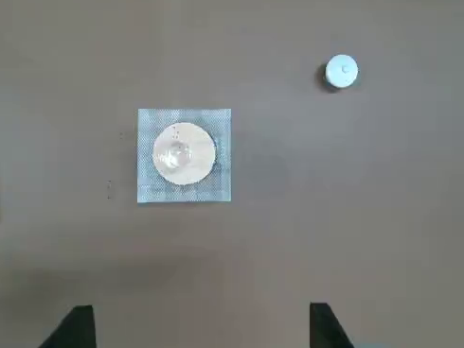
Q: For alignment with the round tan disc at 183,148, how much vertical motion in the tool frame does the gripper need? I need it in cm. Return JSON. Positive means down.
A: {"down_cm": -5.5}
Q: What lateral offset do the fingertips have to make up to be aligned with the round tan disc at 183,148? I need it in cm. Return JSON. Positive means right.
A: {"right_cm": -4.9}
Q: Determine the axial distance between the fingertips and the round tan disc at 183,148. I need it in cm. Return JSON.
A: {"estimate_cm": 34.0}
